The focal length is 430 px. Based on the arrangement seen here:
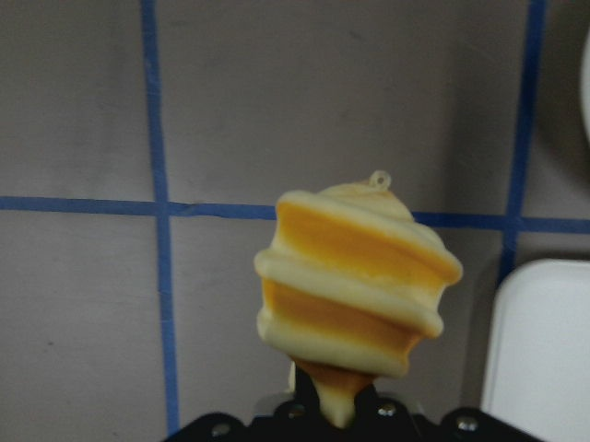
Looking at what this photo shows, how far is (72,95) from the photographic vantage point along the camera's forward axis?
28.5 centimetres

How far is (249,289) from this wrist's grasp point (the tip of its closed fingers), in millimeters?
156

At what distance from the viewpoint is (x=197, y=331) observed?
319 mm

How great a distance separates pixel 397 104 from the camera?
0.898ft

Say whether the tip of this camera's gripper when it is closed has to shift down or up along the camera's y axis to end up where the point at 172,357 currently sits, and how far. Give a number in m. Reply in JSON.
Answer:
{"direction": "down", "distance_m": 0.046}

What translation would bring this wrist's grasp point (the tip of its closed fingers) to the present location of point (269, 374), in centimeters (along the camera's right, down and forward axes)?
(-3.2, 5.8, 16.3)

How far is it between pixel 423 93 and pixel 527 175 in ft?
0.286

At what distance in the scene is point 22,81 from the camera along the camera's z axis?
0.934ft

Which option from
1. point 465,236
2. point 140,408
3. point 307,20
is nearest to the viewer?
point 307,20

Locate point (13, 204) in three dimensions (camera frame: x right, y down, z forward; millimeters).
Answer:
(-203, -12, 305)

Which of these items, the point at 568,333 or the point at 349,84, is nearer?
the point at 349,84

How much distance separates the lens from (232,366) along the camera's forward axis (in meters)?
0.324

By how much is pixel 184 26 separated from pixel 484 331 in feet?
0.950

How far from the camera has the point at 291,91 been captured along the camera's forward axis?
27.6cm

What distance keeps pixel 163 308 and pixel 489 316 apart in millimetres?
234

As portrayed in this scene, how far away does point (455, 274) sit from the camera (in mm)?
124

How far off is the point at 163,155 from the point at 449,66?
194mm

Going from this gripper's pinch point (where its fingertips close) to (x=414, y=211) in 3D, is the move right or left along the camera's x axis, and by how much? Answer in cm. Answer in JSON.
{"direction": "right", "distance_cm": 6.7}

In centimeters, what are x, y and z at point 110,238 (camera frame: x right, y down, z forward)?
(-13.4, 1.3, 30.7)

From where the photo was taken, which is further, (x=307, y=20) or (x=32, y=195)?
(x=32, y=195)

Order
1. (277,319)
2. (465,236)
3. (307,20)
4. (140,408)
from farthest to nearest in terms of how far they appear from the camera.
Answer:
(140,408) → (465,236) → (307,20) → (277,319)

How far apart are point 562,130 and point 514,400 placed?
194 mm

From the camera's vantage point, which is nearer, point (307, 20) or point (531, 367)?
point (307, 20)

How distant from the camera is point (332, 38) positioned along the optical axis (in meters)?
0.267

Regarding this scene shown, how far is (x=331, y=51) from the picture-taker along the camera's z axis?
10.59 inches

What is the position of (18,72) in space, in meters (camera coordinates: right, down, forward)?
(-0.185, -0.099, 0.284)

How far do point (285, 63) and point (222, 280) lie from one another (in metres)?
0.155
